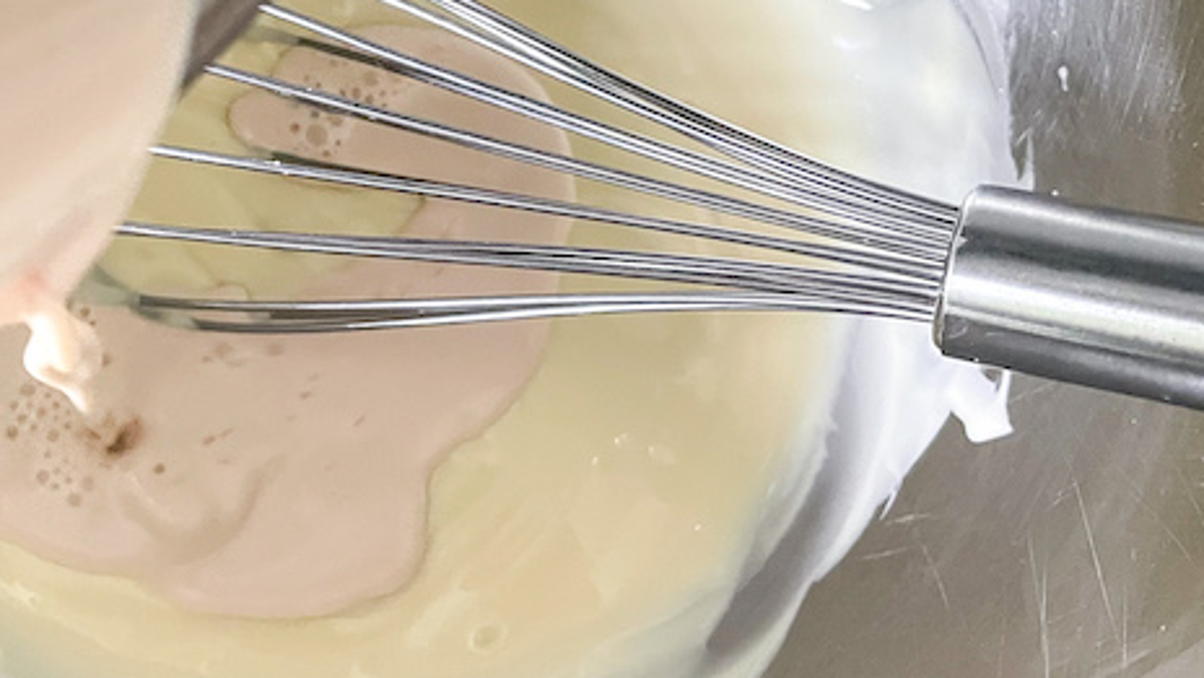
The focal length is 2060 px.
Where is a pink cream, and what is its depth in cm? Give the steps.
Pixel: (263, 411)
Edges: (35, 552), (559, 146)
Span in pixels = √((559 - 35)² + (552 - 146)²) = 663 px
Actual span ≈ 8.8 cm
Distance = focal length · actual span / span in pixels = 2060 · 8.8 / 663 = 27.3 cm
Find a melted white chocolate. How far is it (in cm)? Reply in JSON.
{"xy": [605, 429], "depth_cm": 27.6}
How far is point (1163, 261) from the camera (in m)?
0.182
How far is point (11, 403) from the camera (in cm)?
27.5
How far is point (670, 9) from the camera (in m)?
0.286
